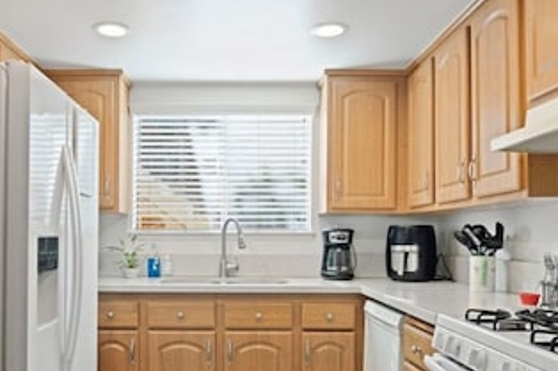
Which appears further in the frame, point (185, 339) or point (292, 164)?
point (292, 164)

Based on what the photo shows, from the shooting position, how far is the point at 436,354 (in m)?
2.12

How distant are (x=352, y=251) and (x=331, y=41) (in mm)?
1389

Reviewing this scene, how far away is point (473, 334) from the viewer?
179cm

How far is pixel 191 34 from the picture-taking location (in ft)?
9.98

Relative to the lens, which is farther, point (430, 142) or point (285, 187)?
point (285, 187)

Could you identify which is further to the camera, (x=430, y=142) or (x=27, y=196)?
(x=430, y=142)

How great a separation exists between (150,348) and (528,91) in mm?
2271

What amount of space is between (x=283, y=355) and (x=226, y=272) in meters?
0.79

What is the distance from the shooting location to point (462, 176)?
2.86 meters

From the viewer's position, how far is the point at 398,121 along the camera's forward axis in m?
3.80

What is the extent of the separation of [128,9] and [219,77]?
1.23m

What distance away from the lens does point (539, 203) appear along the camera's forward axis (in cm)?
281

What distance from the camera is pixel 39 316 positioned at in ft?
6.82

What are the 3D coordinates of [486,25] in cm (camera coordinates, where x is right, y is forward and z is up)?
(85, 265, 66)

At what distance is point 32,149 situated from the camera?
195cm

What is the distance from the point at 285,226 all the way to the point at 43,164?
7.30 ft

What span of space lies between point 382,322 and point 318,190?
4.47 feet

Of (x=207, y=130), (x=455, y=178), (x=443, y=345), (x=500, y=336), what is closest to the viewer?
(x=500, y=336)

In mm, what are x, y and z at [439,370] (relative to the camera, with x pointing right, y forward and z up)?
(509, 1927, -593)

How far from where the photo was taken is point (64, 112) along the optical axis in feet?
7.58

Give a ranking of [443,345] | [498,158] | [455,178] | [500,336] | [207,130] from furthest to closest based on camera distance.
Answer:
[207,130]
[455,178]
[498,158]
[443,345]
[500,336]

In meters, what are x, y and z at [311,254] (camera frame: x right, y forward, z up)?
(0.21, 4.05, -0.47)
